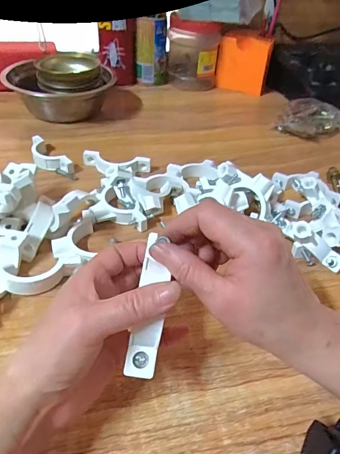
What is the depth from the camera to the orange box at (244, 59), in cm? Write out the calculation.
Edge pixels: (249, 30), (236, 92)
Physical size across the line of sight ~ 12.9 cm
Size in the image = sqrt((249 - 236)**2 + (92 - 30)**2) = 63 px
Focal length ~ 370 px
Depth = focal length * physical size / size in the image = 370 * 12.9 / 63 = 75.8 cm
